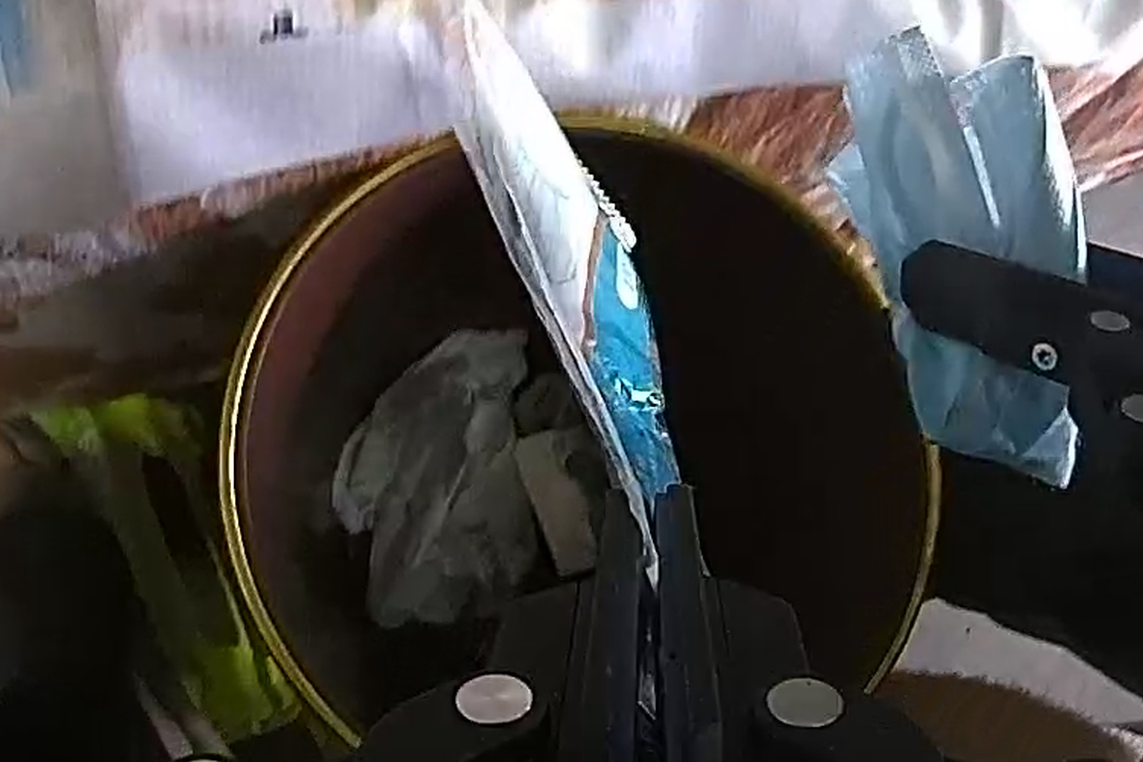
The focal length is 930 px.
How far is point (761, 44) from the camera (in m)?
0.333
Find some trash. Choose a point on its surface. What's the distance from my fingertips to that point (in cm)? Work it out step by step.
Where the fingertips would meet: pixel (642, 538), depth: about 13.1 cm
Trash: pixel (422, 474), depth: about 42.2 cm
Ahead = object depth - fingertip depth = 42.2 - 13.1 = 29.1 cm
Right of the fingertips: about -10.3 cm
Down from the fingertips: about 4.9 cm
Distance = sqrt(ahead^2 + right^2 + down^2) = sqrt(29.1^2 + (-10.3)^2 + 4.9^2) = 31.3 cm
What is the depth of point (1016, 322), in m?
0.160
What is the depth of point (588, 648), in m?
0.090
